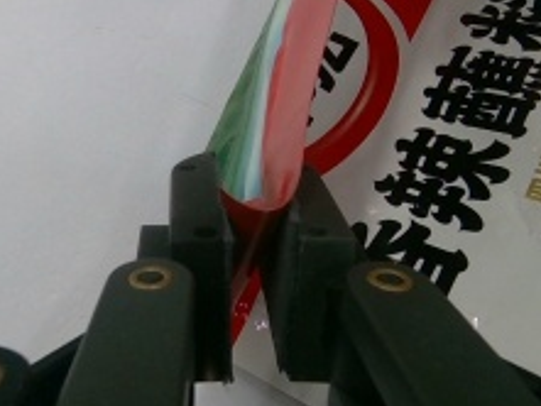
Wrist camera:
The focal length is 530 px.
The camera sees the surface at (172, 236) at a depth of eighty-two millimetres.
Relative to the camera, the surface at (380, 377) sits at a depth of sixty-six millimetres.
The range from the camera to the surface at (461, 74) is one hundred fifty millimetres.
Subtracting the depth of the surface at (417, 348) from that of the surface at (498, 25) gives ninety millimetres.
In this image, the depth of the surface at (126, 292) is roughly seventy-two millimetres.
